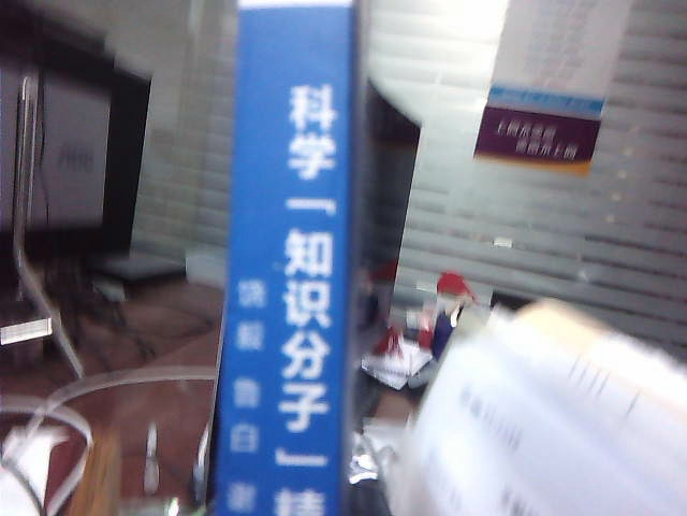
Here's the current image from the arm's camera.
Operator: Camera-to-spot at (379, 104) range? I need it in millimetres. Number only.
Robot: 691
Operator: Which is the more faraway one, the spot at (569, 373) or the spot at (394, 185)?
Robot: spot at (394, 185)
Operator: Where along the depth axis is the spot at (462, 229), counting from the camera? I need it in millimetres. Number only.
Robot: 1379
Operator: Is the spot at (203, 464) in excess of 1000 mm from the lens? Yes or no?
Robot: no
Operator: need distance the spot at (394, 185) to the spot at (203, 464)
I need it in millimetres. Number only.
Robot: 529
